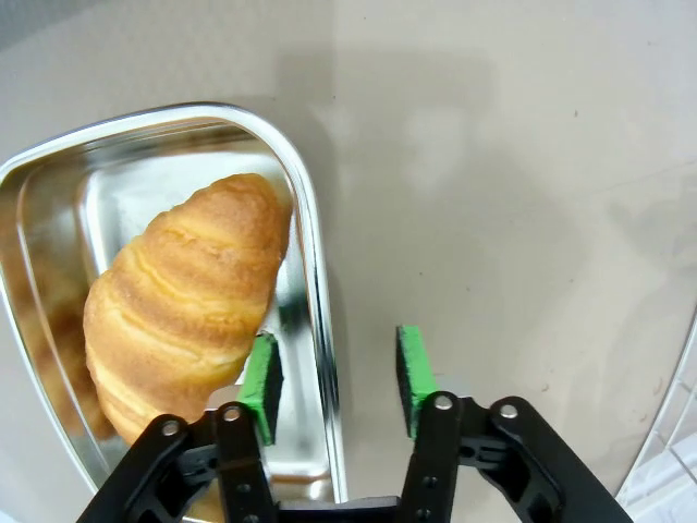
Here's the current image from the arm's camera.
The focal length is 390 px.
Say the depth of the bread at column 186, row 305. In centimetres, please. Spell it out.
twelve centimetres

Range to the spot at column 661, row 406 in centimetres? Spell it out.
seventeen centimetres

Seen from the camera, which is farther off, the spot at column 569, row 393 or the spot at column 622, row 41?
the spot at column 569, row 393

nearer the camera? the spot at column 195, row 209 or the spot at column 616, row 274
the spot at column 195, row 209

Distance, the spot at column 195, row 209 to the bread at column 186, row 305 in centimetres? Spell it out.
three centimetres

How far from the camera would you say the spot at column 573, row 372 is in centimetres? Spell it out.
seventeen centimetres

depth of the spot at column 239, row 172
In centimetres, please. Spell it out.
fifteen centimetres

